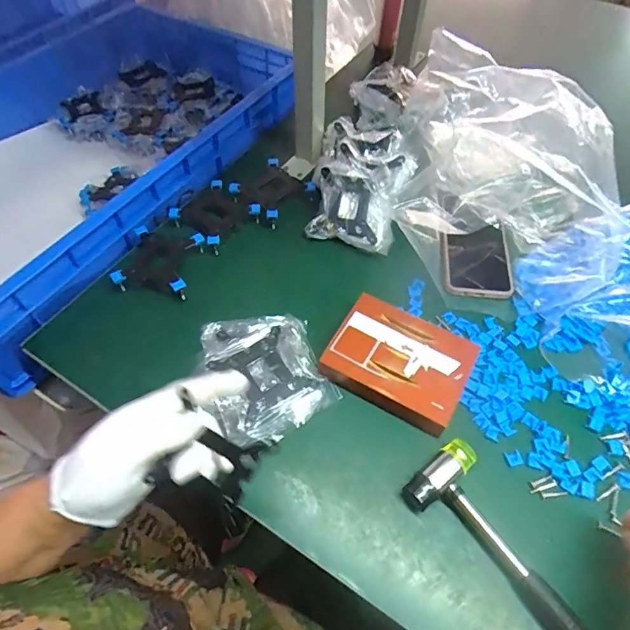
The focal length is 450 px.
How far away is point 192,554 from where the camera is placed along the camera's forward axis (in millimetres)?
573

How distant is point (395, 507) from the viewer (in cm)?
41.2

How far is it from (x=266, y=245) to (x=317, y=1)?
0.285 meters

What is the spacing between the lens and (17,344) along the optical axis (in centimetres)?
50.7

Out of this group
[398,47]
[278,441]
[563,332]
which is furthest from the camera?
[398,47]

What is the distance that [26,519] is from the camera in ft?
1.085

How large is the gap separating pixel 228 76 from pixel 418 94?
0.376 meters

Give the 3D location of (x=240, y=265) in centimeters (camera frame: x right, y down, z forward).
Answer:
(-9.6, -6.3, 58.5)

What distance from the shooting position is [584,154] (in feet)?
1.702

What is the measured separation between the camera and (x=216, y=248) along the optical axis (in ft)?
1.884

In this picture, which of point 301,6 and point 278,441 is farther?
point 301,6

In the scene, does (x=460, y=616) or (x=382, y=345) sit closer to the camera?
(x=460, y=616)

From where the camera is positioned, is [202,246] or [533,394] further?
[202,246]

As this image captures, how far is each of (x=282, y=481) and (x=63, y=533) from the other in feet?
0.588

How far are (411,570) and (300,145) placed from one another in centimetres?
55.7

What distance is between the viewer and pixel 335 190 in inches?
22.60

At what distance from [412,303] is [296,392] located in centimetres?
17.7

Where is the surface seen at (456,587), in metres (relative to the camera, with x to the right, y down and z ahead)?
(0.117, 0.225, 0.375)

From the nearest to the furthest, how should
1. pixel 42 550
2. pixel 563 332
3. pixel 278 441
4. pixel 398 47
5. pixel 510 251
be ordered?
1. pixel 42 550
2. pixel 278 441
3. pixel 563 332
4. pixel 510 251
5. pixel 398 47

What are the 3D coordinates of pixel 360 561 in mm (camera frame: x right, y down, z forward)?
(39, 209, 386)

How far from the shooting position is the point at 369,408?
0.460m

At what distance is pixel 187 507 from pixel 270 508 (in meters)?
0.216

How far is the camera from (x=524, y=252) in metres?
0.570
